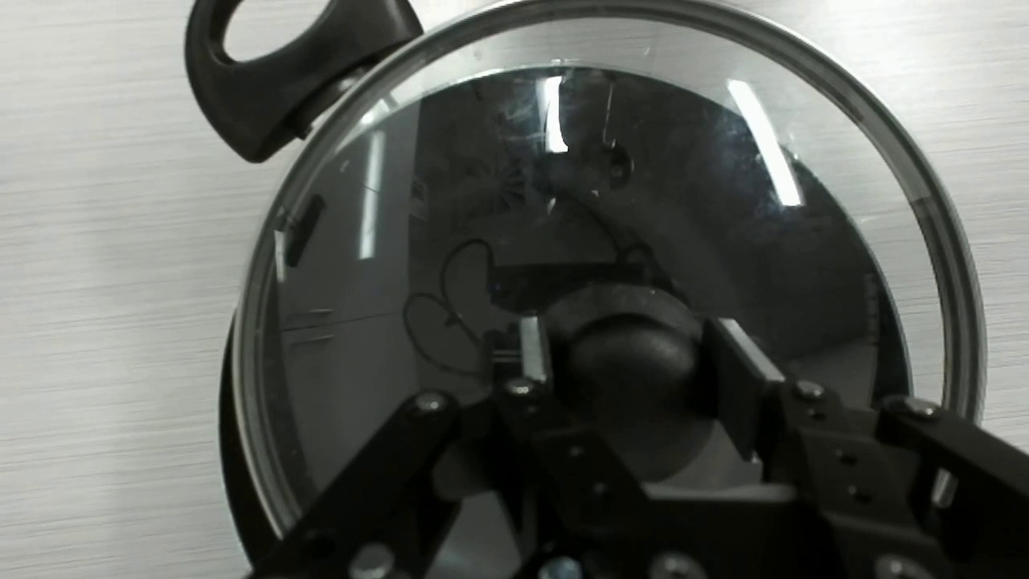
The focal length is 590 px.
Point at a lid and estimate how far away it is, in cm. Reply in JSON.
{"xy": [591, 143], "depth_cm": 20.0}
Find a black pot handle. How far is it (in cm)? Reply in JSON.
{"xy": [262, 95], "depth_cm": 20.6}
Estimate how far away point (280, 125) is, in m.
0.21
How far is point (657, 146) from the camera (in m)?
0.20
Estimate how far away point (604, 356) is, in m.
0.15
